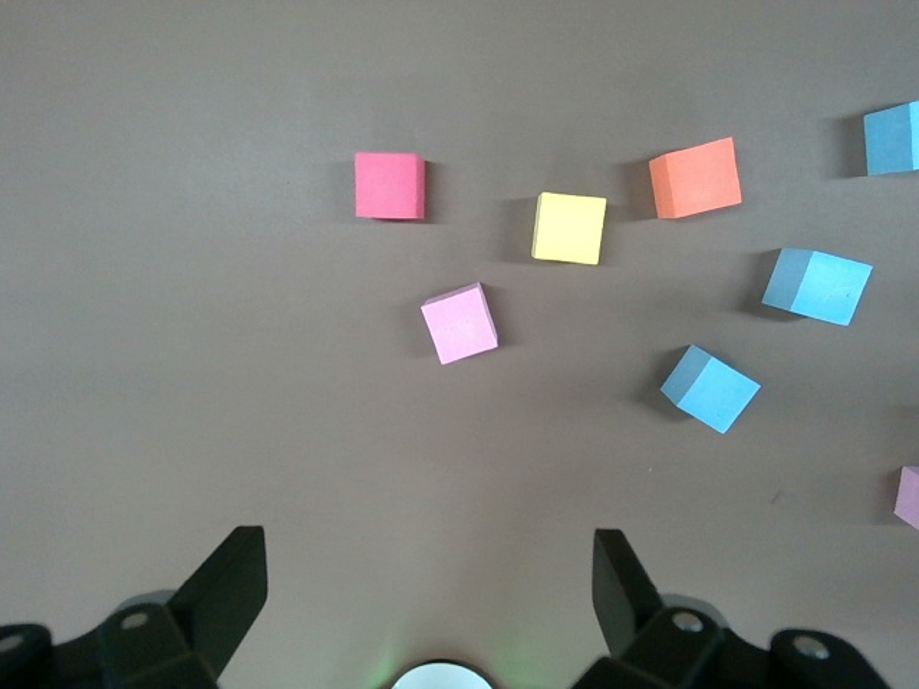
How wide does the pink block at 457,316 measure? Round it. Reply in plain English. Looks like 0.06 m.
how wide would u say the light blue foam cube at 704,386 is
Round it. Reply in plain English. Probably around 0.08 m.
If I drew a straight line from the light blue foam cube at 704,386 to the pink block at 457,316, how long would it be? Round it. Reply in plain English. Around 0.26 m.
